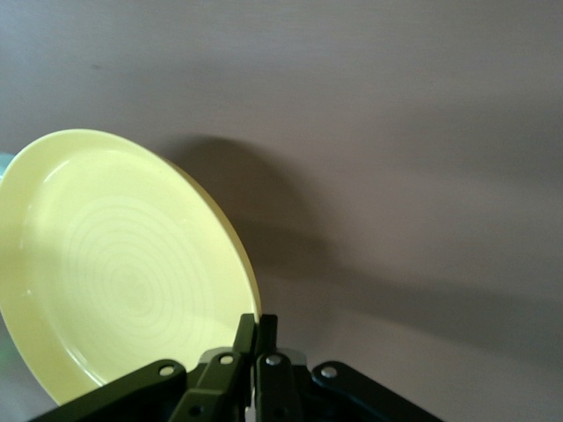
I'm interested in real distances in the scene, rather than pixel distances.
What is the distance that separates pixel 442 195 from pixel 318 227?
0.229ft

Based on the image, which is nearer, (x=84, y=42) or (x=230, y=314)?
(x=230, y=314)

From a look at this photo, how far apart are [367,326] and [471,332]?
0.058m

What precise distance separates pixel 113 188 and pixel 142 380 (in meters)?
0.110

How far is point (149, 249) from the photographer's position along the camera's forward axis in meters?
0.186

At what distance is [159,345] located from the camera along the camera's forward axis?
20.1 centimetres

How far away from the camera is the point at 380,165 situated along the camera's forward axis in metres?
0.176

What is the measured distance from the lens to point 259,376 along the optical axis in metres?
0.108

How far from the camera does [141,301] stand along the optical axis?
19.9cm

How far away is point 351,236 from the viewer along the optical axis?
0.196 meters

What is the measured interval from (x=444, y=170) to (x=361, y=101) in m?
0.053

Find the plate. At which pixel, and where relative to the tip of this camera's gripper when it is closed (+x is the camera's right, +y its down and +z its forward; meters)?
(122,264), offset (-0.082, -0.030, 0.032)

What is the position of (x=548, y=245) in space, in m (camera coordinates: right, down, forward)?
(0.124, 0.016, 0.158)

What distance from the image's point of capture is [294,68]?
0.574ft

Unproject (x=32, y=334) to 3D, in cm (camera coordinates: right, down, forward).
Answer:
(-16.0, 7.8, 21.5)

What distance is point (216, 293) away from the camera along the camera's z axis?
176 millimetres

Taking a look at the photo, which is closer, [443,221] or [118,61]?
[443,221]

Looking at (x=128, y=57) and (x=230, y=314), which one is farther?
(x=128, y=57)
